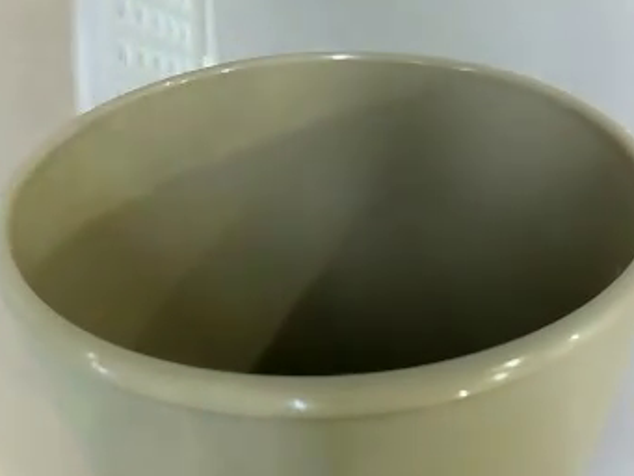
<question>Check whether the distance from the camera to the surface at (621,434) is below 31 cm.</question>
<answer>yes</answer>
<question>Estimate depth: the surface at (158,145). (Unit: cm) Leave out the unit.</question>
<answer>10.7</answer>
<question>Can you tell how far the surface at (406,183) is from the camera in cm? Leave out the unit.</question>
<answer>11.9</answer>
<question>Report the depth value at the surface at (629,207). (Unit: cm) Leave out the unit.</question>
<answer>8.3</answer>
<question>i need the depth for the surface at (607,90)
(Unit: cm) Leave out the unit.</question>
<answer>22.2</answer>
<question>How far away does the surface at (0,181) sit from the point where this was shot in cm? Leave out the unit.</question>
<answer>24.9</answer>
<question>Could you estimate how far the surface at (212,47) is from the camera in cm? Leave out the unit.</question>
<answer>23.8</answer>
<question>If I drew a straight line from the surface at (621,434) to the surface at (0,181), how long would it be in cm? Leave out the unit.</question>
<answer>25.6</answer>
